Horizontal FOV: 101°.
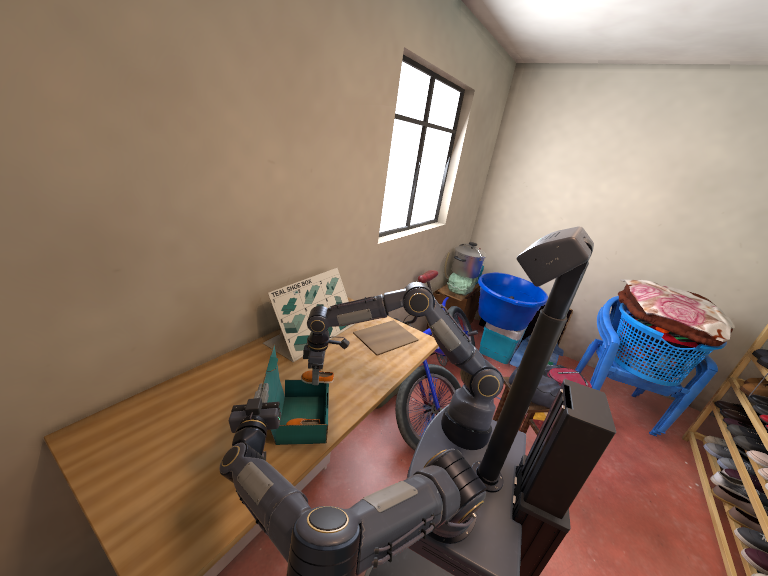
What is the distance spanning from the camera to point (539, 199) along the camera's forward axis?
2.979m

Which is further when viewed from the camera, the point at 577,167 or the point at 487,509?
the point at 577,167

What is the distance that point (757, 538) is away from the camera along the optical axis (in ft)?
5.316

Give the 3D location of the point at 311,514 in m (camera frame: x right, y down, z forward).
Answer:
(-0.104, 0.324, 0.453)

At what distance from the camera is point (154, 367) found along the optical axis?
1074 millimetres

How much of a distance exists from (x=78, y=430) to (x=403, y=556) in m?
1.214

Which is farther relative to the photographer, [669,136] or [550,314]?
[669,136]

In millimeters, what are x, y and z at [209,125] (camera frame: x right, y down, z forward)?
(-526, -490, 955)

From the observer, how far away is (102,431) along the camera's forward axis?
91.9cm

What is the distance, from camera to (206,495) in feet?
2.634

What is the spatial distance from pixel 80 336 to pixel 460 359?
1.078 m

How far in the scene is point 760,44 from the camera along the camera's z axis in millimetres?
1778

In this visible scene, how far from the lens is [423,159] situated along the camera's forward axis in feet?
7.452

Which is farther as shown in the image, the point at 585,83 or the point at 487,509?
the point at 585,83

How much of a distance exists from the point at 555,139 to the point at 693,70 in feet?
2.940

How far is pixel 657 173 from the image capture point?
246.9 centimetres

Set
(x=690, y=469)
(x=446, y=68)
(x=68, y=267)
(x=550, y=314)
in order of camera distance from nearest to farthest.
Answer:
(x=550, y=314), (x=68, y=267), (x=446, y=68), (x=690, y=469)

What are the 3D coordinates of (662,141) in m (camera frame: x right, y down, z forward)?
(2.115, -1.112, 2.404)

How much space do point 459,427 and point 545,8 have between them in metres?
2.206

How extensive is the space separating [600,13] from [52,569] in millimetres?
3345

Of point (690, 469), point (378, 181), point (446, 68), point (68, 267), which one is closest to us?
point (68, 267)

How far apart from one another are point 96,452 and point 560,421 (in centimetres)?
119.4

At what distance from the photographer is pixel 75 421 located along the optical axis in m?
0.935
